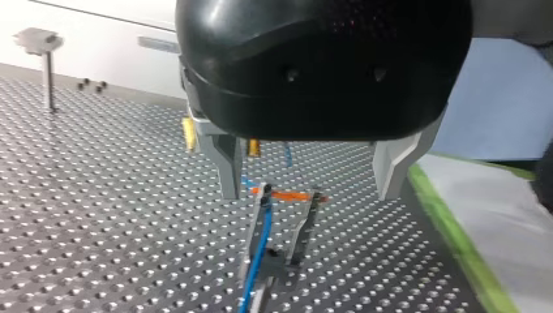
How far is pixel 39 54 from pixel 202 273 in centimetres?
36.0

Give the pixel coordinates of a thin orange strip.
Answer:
(287, 194)

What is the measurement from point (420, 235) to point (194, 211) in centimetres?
28.3

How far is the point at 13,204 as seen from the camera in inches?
15.12

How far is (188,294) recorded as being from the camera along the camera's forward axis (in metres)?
0.336

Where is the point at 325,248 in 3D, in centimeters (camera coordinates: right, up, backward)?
(4.9, -8.7, -43.4)

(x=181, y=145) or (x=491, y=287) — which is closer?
(x=491, y=287)

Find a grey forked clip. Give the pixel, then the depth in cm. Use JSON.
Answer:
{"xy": [303, 226], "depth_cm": 20.2}

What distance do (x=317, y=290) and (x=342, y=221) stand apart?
0.441 ft

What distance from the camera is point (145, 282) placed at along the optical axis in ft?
1.100

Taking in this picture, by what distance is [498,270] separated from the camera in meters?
0.477

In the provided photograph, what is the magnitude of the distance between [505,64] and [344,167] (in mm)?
562

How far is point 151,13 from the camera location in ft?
3.233

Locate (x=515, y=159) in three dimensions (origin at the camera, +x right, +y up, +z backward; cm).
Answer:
(50.7, 2.0, -85.9)

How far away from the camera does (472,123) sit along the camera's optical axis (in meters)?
0.879

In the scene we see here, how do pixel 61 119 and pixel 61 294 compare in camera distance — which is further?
pixel 61 119

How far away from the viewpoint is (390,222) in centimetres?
51.7

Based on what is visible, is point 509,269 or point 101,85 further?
point 101,85

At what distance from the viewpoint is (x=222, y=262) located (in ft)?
1.240
